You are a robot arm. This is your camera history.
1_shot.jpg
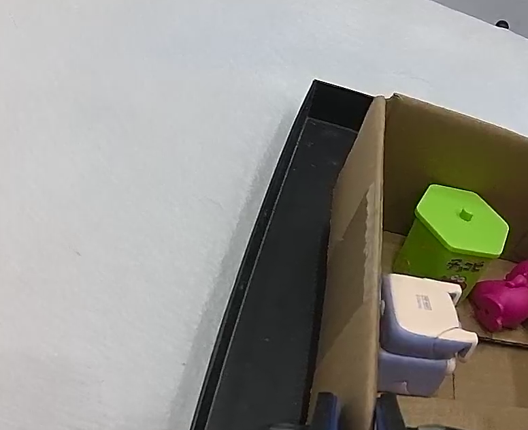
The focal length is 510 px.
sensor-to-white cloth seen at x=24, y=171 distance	12.3 inches
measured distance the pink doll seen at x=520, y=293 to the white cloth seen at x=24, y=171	12.4 inches
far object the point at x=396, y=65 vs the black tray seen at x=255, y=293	The point at x=396, y=65
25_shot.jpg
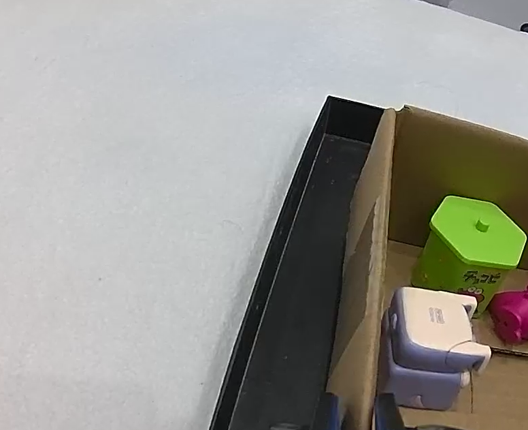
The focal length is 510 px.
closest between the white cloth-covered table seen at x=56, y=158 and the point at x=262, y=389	The point at x=262, y=389
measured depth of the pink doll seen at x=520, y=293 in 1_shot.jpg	10.0 inches
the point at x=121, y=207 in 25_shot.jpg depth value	12.8 inches
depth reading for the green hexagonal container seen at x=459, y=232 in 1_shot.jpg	9.9 inches
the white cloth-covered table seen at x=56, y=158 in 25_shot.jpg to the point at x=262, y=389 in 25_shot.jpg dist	9.0 inches
